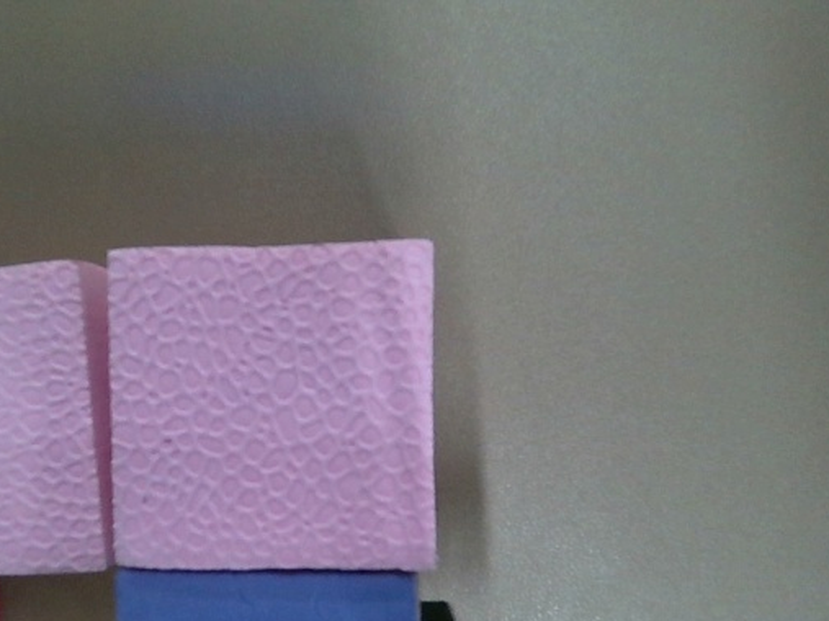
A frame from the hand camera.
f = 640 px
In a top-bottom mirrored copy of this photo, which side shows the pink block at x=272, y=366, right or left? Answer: Left.
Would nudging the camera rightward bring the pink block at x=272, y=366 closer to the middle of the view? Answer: No.
